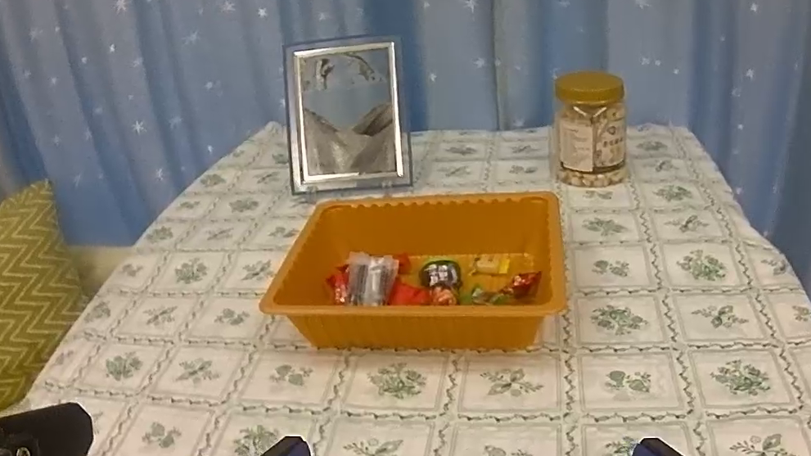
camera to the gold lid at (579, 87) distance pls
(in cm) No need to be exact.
77 centimetres
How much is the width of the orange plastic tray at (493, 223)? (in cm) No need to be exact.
27 centimetres
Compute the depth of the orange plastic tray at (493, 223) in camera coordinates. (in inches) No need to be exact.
27 inches
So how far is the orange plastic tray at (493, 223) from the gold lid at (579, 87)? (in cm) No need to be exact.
25 centimetres
